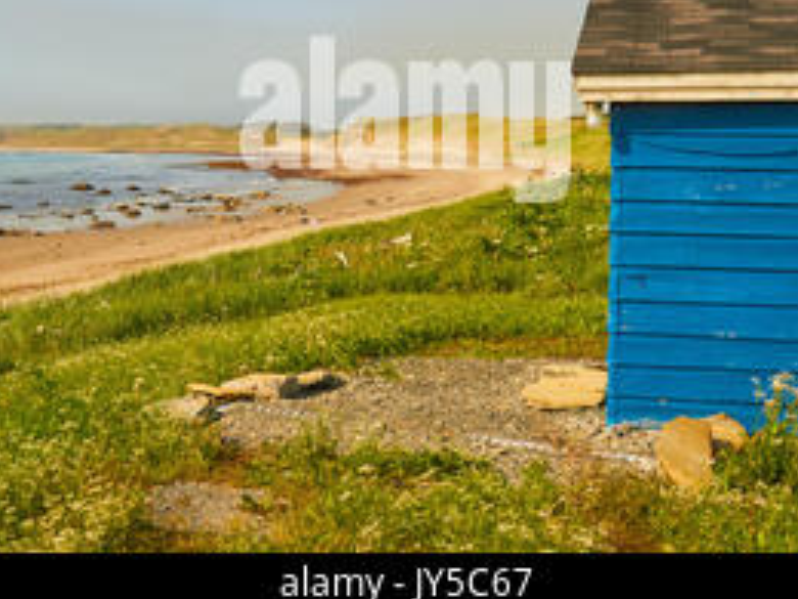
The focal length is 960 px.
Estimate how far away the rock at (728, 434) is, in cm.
730.5
